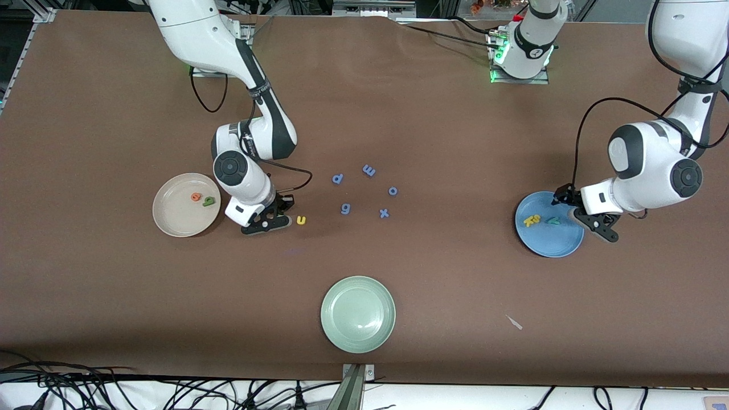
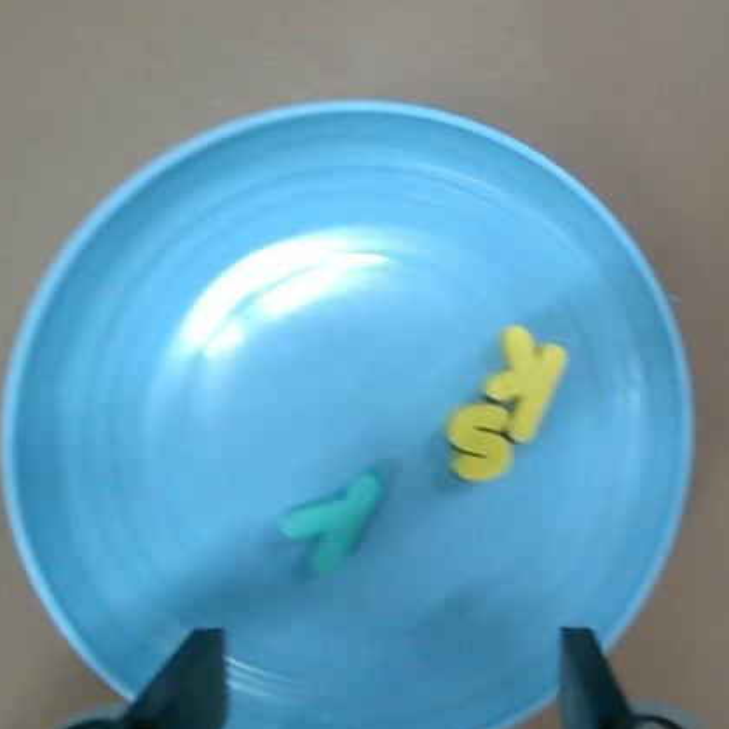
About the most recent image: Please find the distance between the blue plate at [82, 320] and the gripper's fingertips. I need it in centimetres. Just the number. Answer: 12.1
